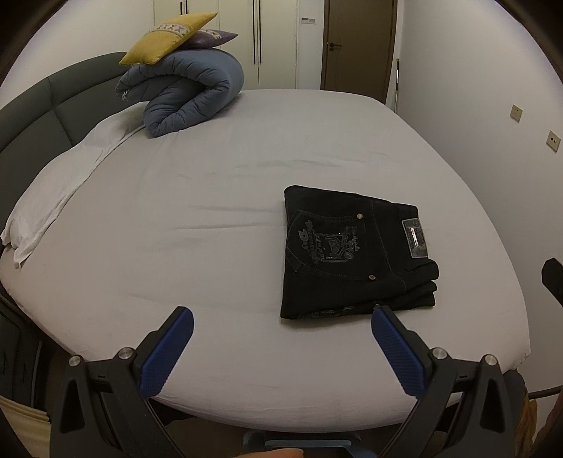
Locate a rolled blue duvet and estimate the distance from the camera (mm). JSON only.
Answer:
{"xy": [190, 95], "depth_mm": 911}

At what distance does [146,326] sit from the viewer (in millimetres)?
284

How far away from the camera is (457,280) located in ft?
1.020

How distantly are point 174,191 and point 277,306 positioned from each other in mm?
411

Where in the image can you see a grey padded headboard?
(42,102)

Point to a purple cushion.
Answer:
(211, 37)

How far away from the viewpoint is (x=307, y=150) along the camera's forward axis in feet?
1.982

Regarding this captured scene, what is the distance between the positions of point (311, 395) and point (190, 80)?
52.35 inches

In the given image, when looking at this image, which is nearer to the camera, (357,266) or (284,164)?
(357,266)

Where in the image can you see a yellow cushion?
(165, 39)

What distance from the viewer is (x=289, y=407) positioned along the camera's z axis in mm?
212

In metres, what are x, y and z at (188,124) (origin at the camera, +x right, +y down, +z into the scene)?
(-0.443, -0.573, 0.888)

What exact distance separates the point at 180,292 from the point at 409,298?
0.368 meters

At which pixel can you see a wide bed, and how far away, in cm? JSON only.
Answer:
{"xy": [211, 197], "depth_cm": 47.3}

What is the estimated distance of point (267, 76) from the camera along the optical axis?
239.3 cm

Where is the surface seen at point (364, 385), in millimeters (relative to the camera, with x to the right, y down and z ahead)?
(111, 186, 223)

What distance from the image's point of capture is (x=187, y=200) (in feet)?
1.583

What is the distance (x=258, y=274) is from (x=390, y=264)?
21.7cm

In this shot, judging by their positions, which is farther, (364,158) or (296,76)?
(296,76)

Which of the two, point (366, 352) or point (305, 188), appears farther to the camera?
point (305, 188)

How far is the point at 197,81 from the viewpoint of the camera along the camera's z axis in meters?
0.857

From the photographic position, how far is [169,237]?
1.343 ft
